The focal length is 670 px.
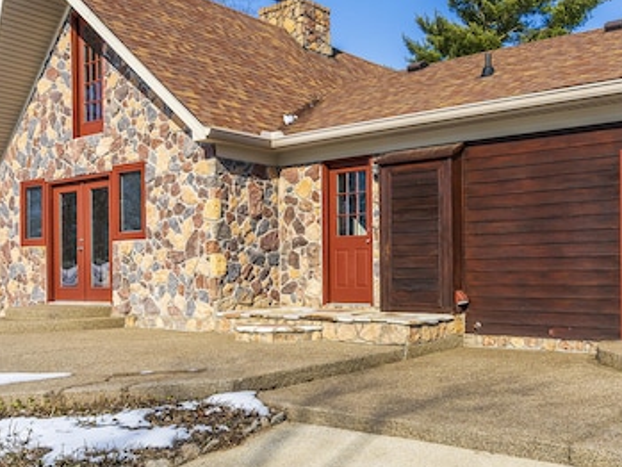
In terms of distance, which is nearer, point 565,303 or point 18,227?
point 565,303

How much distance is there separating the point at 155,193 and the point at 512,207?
524 centimetres

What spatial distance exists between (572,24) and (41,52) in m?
16.0

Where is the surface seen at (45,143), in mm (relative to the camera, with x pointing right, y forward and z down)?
(-4553, 12454, -1549)

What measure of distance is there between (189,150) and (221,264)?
5.40ft

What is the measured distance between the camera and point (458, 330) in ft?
26.4

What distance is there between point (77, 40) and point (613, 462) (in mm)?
11100

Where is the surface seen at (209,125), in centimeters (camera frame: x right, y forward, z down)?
(-128, 899, -139)

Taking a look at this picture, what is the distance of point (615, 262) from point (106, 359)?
540 centimetres

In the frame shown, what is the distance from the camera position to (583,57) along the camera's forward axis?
27.4 feet

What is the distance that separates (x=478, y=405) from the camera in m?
4.63

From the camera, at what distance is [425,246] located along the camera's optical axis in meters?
8.27

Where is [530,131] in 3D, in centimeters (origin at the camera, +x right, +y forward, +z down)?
(253, 754, -119)

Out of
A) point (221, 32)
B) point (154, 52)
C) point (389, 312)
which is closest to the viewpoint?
point (389, 312)

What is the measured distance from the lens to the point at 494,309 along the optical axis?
25.7 feet

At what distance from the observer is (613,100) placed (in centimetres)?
676

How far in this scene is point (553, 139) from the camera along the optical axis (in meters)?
7.37

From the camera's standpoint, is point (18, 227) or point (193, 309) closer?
point (193, 309)

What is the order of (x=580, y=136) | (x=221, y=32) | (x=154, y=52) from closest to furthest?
(x=580, y=136) < (x=154, y=52) < (x=221, y=32)

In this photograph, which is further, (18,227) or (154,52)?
(18,227)

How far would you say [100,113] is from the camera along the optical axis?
11.4m

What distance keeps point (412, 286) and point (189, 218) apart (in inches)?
130

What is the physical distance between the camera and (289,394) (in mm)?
5286
